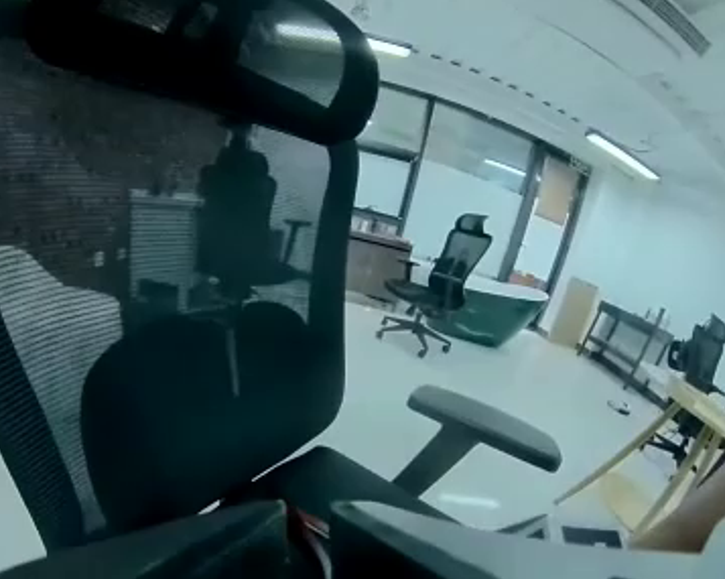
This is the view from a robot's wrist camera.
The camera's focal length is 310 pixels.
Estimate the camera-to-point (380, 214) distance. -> 576 cm
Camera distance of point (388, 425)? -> 216 cm
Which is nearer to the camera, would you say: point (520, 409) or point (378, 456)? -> Point (378, 456)
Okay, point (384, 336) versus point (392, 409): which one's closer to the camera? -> Point (392, 409)
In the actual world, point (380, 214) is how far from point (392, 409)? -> 413 cm
